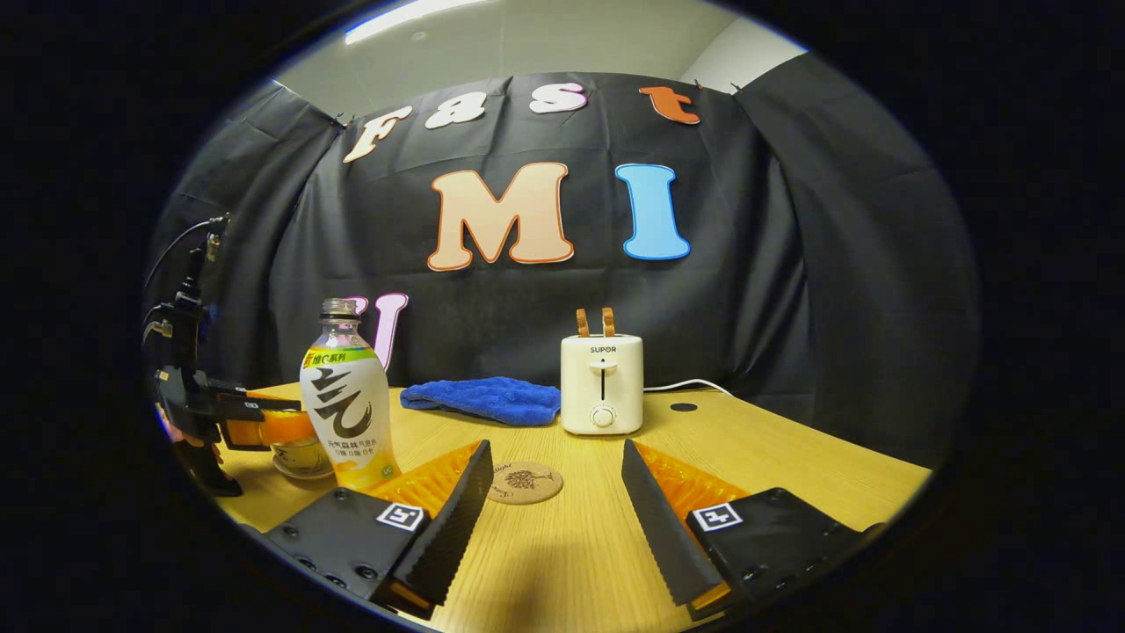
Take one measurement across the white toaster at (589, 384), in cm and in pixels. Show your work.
Physical size ≈ 13.1 cm
Edges: (560, 384), (642, 384)
Apparent size = 642 - 560 = 82 px
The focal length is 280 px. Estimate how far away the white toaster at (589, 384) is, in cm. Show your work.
Depth = focal length × physical size / apparent size = 280 × 13.1 / 82 = 44.7 cm
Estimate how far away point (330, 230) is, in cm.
74.5
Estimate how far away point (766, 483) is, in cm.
20.9
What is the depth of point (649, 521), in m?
0.089
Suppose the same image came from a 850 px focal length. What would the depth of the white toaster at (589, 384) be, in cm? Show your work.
Depth = focal length × physical size / apparent size = 850 × 13.1 / 82 = 135.8 cm
